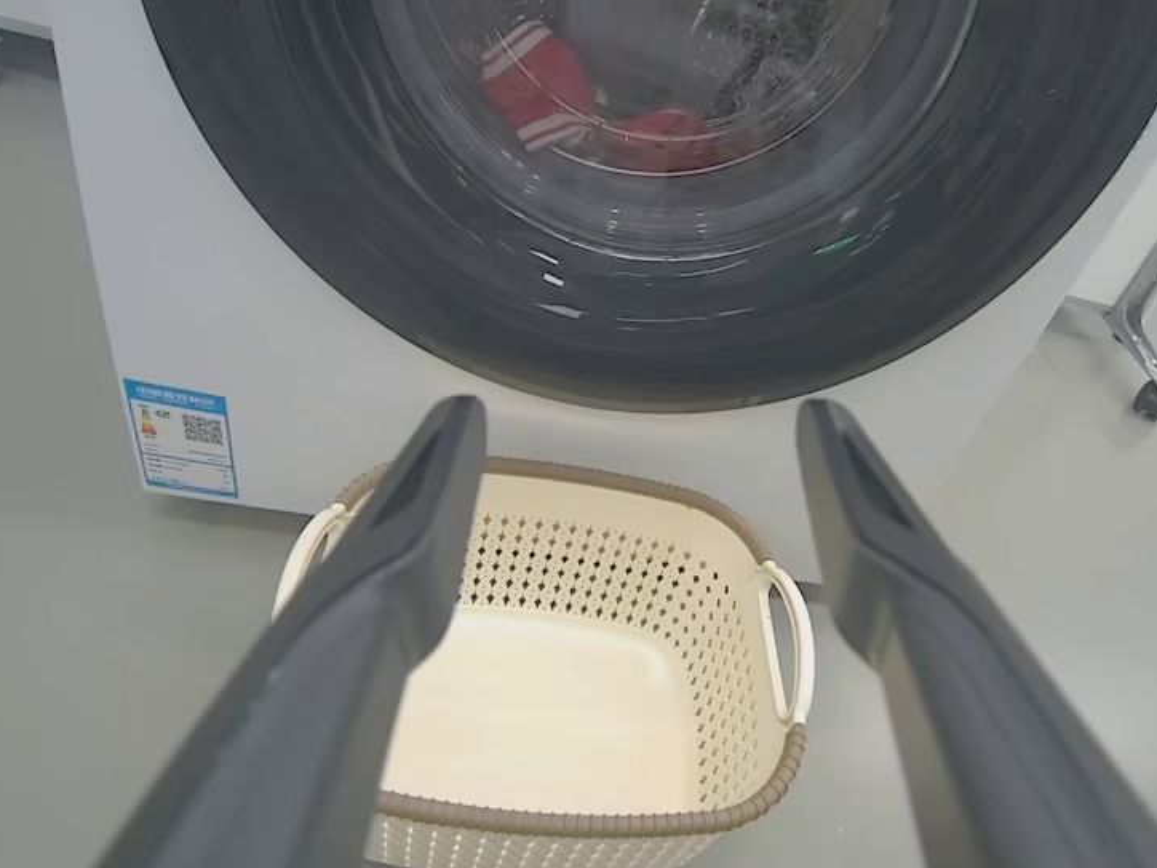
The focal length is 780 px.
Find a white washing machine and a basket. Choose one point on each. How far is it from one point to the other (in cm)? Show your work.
White washing machine: pixel (624, 45), depth: about 45.5 cm
Basket: pixel (601, 720), depth: about 53.1 cm
Offset across the image: about 43.5 cm
Depth offset = 53.1 - 45.5 = 7.6 cm
Straight-line distance = sqrt(offset across the image^2 + depth offset^2) = sqrt(43.5^2 + 7.6^2) = 44.2 cm
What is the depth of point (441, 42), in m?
0.418
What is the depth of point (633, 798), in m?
0.490
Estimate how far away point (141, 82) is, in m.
0.370
